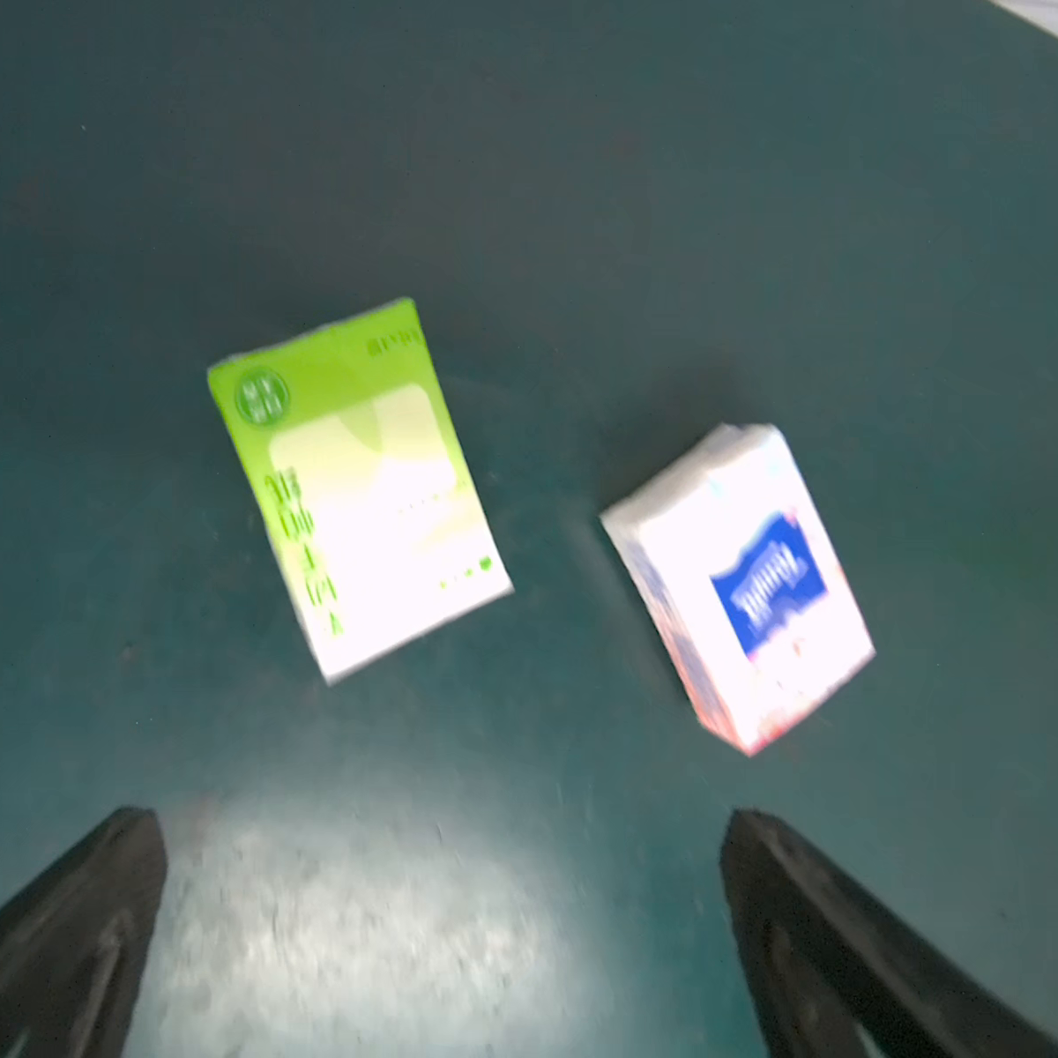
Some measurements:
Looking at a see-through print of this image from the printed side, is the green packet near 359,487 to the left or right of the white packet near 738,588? Left.
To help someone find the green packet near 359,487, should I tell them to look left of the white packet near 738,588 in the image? Yes.
